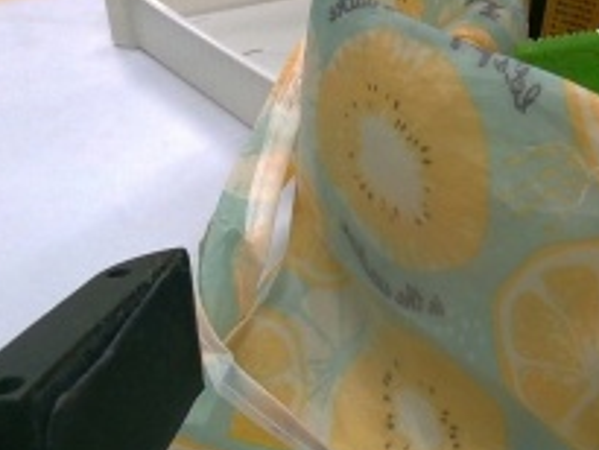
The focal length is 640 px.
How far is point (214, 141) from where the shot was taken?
0.968 ft

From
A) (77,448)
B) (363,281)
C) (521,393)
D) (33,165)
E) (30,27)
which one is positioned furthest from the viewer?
(30,27)

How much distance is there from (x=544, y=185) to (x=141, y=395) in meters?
0.068

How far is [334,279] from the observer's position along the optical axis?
0.533 feet

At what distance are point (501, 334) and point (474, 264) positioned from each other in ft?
0.060

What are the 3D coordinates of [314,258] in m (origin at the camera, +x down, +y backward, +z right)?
(0.009, -0.165, 0.004)

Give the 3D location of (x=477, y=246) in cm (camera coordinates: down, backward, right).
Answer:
(0.4, -11.5, 3.3)

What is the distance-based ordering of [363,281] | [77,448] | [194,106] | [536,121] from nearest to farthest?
[77,448] → [536,121] → [363,281] → [194,106]

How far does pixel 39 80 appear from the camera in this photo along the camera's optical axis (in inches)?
13.14

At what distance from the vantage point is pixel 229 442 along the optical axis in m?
0.146

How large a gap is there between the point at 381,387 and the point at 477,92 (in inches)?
3.21

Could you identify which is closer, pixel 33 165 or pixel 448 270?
pixel 448 270

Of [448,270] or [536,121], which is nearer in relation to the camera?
[536,121]

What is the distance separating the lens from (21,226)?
0.814ft

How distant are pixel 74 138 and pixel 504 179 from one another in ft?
0.752

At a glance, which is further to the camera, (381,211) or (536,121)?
(381,211)

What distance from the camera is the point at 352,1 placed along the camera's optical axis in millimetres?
126

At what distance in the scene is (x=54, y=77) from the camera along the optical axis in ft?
1.103

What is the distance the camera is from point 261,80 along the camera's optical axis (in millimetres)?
279

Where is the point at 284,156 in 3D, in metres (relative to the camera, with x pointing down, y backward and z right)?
(-0.019, -0.178, -0.003)

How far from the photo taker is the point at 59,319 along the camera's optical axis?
0.257 ft

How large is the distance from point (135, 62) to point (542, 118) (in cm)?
28.9
